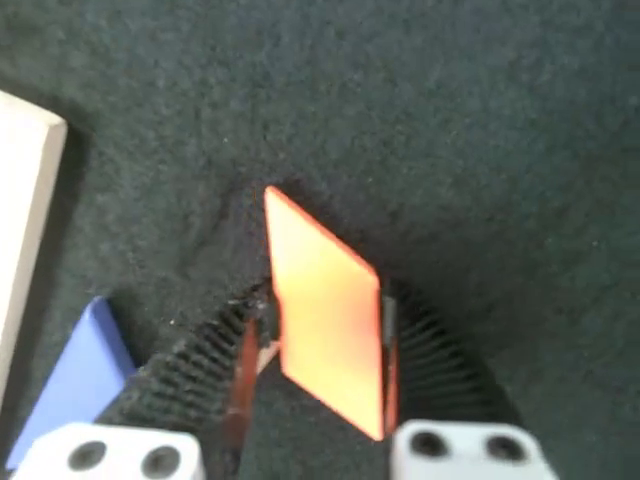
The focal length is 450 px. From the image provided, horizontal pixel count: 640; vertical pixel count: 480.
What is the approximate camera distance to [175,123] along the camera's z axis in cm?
10.4

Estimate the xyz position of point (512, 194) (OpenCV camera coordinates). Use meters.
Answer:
(0.048, -0.009, 0.110)

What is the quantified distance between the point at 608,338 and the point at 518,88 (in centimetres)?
7.5

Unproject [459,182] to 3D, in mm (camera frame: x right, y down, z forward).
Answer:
(35, -12, 109)

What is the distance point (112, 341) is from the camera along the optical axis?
12.3cm

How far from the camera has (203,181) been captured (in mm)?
109

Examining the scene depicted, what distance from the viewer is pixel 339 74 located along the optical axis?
0.328ft

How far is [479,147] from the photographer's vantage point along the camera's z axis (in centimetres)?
10.6

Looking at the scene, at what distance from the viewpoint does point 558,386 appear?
0.433 feet

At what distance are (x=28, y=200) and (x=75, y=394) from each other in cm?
5.9

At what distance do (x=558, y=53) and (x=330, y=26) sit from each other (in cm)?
5.0

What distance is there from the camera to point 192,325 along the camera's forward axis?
0.408 ft

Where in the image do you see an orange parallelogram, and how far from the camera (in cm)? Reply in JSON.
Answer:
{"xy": [325, 311], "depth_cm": 11.5}

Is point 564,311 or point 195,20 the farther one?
point 564,311

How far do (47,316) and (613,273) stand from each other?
150mm

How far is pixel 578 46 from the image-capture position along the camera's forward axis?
9.8 centimetres

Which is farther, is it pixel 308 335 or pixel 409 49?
pixel 308 335
